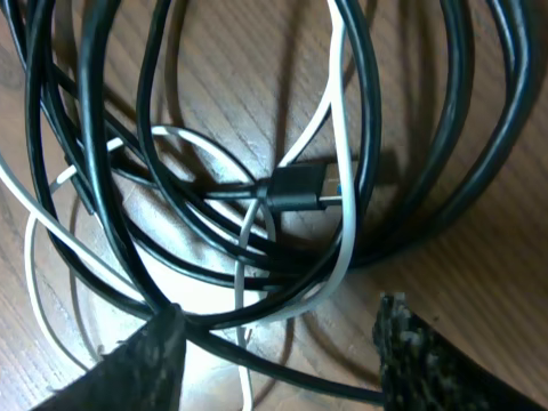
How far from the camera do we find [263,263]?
12.2 cm

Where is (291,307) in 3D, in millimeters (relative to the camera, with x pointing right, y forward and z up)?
(5, 112, -31)

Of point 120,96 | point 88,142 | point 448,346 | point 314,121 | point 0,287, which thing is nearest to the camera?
point 448,346

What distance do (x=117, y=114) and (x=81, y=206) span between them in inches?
1.62

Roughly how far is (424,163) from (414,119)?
0.048ft

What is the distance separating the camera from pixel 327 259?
0.11 meters

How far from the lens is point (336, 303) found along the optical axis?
127 millimetres

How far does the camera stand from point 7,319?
0.17 metres

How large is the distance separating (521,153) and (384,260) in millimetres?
50

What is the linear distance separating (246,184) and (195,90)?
0.123 feet

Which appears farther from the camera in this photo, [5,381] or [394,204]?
[5,381]

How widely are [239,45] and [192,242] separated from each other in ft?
0.24

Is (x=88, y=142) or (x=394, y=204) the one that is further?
(x=394, y=204)

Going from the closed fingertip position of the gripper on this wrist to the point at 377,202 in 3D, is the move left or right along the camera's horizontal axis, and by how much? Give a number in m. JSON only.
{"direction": "right", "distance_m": 0.034}

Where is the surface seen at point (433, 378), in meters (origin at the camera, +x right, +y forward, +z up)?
(0.028, 0.064, -0.030)

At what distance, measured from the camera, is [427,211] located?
4.53 inches

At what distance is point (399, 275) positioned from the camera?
4.74 inches

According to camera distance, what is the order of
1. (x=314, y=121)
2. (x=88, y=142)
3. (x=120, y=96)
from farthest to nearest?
1. (x=120, y=96)
2. (x=314, y=121)
3. (x=88, y=142)

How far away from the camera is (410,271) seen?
0.12 metres

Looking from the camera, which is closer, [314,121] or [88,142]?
[88,142]

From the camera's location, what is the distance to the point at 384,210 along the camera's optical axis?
11.9 centimetres

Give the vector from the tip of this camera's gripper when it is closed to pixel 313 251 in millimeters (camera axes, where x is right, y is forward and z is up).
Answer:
(14, 30, 19)

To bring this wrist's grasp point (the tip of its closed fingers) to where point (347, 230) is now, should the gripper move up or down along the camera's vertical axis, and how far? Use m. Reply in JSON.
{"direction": "up", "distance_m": 0.028}

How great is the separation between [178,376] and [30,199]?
3.12 inches

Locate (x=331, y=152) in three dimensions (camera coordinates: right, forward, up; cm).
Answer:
(1.9, 12.0, 1.7)

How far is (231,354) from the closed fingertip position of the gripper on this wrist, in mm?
27

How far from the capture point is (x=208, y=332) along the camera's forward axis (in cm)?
11.3
